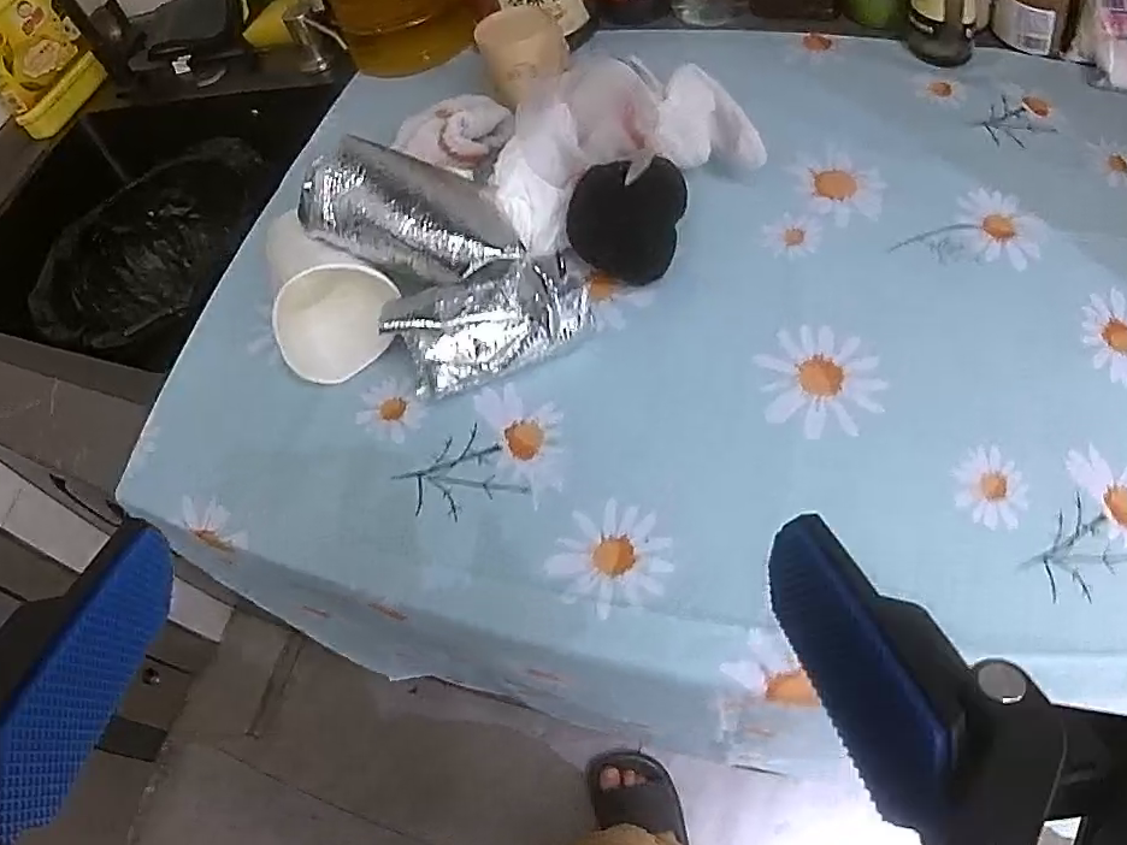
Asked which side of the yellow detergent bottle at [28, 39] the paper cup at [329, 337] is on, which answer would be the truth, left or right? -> right
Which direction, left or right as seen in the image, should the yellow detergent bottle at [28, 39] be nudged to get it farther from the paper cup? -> left
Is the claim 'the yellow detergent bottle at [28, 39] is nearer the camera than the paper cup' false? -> yes
